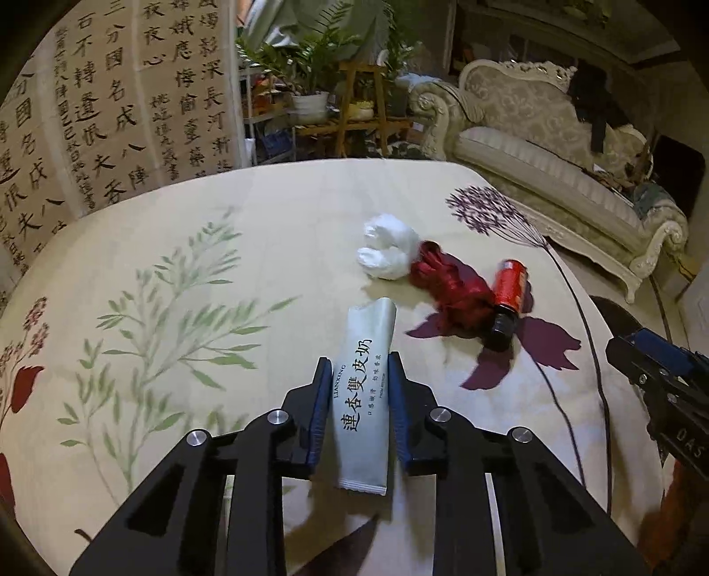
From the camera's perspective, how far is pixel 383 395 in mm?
109

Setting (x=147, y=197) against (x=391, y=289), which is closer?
(x=391, y=289)

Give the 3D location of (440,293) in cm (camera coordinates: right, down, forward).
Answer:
(5.2, -0.3, 16.6)

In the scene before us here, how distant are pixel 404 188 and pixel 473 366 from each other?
215 mm

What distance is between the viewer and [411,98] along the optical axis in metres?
1.253

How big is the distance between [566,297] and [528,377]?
0.101 m

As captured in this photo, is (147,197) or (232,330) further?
(147,197)

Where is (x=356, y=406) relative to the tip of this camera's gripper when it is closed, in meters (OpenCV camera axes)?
(0.000, 0.010, -0.024)

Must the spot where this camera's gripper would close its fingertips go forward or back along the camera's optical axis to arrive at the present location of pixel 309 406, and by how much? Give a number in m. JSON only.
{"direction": "back", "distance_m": 0.047}

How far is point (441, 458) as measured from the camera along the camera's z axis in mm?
61

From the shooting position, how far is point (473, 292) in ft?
0.495

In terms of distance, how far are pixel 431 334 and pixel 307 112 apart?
112.3 centimetres

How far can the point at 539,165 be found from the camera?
1074 mm

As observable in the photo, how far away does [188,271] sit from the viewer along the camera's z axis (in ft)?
0.619

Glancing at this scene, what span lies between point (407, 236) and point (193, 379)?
16.0cm

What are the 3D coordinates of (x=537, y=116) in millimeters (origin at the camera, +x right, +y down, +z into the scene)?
(1268, -1280, 1279)

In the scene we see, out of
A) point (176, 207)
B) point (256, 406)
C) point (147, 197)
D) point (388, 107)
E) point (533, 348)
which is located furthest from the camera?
point (388, 107)

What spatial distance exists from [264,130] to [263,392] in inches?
53.43

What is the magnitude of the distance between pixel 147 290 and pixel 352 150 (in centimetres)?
125.3

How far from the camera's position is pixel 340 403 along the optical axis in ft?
0.351

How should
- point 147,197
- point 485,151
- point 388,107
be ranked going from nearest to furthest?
point 147,197
point 388,107
point 485,151

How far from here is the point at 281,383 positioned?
0.136 metres

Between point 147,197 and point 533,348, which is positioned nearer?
point 533,348

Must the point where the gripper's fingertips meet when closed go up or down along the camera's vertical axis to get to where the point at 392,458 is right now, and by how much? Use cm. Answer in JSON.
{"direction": "down", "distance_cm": 4.1}

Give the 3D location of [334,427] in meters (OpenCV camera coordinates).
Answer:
(-0.010, 0.054, 0.104)

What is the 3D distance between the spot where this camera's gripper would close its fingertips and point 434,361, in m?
0.047

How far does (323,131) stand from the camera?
0.974 metres
